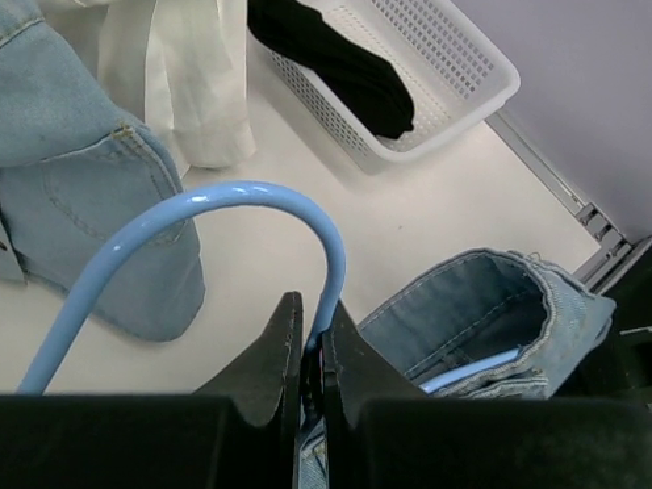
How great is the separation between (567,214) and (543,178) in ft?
0.226

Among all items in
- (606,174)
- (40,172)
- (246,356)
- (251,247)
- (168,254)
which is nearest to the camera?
(246,356)

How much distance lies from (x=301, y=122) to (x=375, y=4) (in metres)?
0.256

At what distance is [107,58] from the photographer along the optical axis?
0.428 m

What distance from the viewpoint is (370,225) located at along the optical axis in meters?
0.655

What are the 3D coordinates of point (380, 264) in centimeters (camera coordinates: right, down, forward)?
(6.7, 2.5, 63.5)

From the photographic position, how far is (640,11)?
0.622 meters

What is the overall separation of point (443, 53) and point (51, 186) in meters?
0.597

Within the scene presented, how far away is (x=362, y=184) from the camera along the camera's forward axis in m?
0.677

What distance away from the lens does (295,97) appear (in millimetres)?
710

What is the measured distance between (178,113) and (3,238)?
185 mm

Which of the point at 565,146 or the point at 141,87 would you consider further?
the point at 565,146

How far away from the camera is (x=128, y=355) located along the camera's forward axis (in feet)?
1.728

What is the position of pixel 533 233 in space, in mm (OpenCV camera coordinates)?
(287, -16, 710)

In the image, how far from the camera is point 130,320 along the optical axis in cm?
47.5

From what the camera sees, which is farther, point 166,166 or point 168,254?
point 168,254

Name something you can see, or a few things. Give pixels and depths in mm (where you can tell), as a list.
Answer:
- white basket (467, 50): 715 mm
- light-blue wire hanger (232, 201)

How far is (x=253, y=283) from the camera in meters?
0.589
